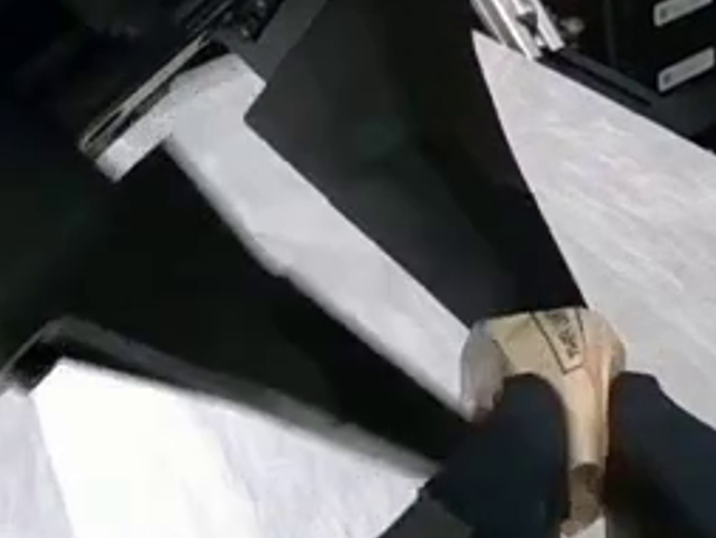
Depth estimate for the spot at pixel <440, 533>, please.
6.8 cm.
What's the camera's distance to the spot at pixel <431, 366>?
23.7 cm.
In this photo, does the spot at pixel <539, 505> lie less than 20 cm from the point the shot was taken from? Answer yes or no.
Yes.
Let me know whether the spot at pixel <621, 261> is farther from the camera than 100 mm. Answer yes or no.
Yes.
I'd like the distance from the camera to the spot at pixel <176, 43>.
13.0 cm.
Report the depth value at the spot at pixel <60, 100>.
12.2 cm.
